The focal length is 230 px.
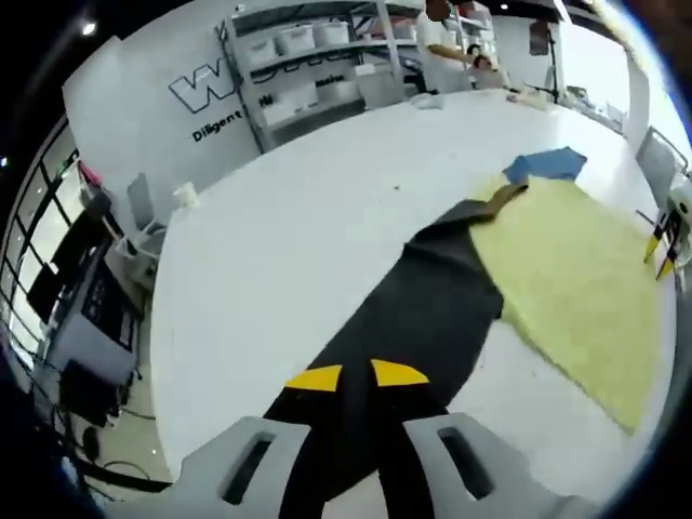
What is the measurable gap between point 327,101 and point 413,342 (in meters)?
2.31

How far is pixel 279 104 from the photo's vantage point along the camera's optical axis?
1548 millimetres

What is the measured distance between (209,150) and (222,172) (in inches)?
11.18

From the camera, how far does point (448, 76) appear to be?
3.422 ft

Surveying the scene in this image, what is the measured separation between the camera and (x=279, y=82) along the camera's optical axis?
1.80 m

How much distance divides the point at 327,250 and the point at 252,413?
22.0 cm

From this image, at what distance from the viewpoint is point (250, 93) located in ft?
4.33

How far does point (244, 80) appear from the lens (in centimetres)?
120.1

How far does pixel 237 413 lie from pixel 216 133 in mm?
2453

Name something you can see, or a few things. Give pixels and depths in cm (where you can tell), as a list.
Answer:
- white bench [270, 260]: 31.9 cm
- yellow template [573, 287]
- black garment [416, 308]: 21.5 cm

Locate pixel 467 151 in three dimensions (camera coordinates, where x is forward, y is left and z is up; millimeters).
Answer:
(425, -261, 240)

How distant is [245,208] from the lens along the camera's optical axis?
46.1cm

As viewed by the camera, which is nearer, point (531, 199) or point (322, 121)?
point (531, 199)

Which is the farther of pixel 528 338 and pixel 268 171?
pixel 268 171

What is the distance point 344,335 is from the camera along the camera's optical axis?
0.21 meters

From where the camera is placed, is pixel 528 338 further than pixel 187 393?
No

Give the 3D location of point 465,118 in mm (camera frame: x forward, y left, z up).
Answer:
(614, -398, 488)

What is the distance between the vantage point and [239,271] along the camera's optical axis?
31.9 cm
